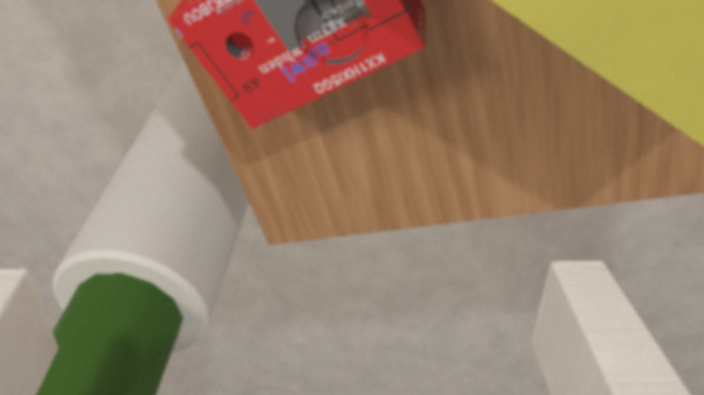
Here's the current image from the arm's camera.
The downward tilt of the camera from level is 50°.
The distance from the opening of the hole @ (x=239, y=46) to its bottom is 0.8 cm.
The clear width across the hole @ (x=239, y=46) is 1.0 cm.
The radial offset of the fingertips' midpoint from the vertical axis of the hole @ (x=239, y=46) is 4.4 cm.
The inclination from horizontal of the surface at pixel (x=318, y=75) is 0°.
